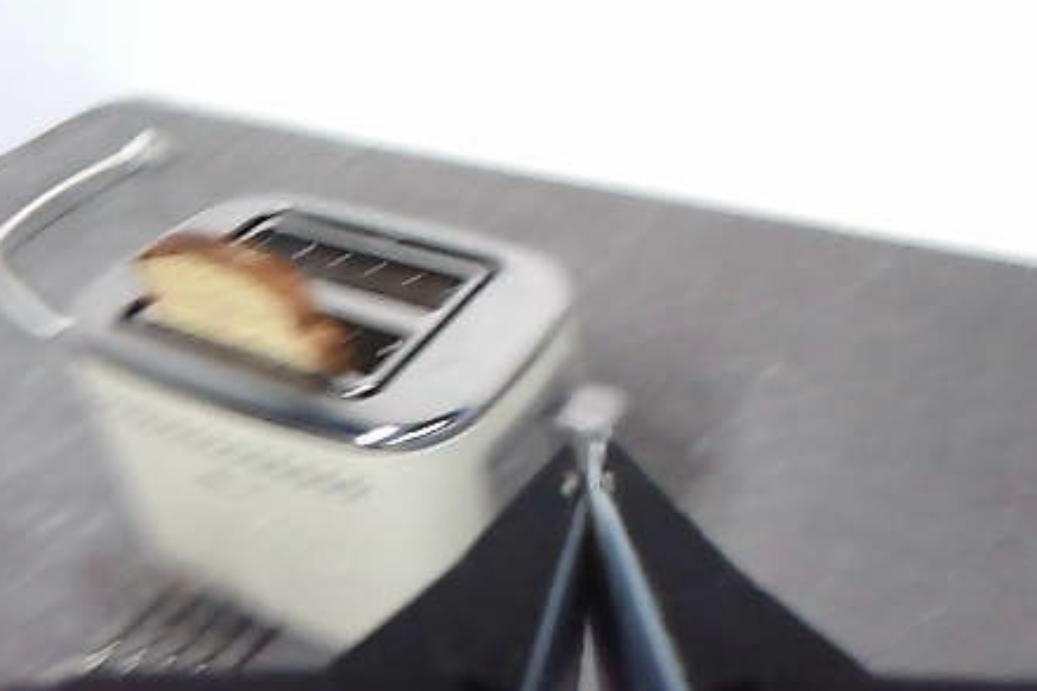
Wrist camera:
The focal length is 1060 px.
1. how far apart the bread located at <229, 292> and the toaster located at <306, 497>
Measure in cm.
10.1
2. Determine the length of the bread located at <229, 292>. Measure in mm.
108
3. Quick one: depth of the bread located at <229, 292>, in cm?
48.8
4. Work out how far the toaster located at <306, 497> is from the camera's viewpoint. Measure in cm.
48.7
